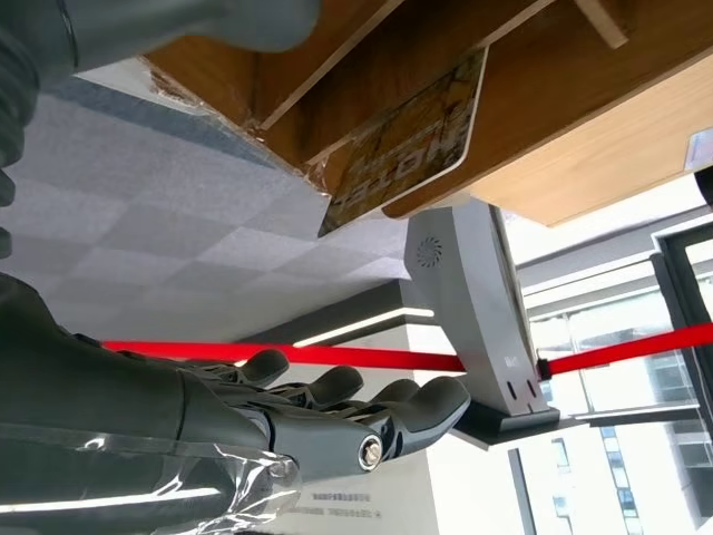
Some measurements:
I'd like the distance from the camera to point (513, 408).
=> It's roughly 1.202 metres from the lens.
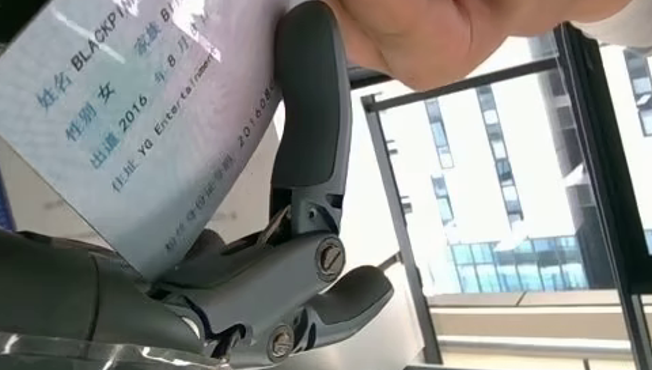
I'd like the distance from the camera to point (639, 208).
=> It's roughly 3.512 metres from the lens.
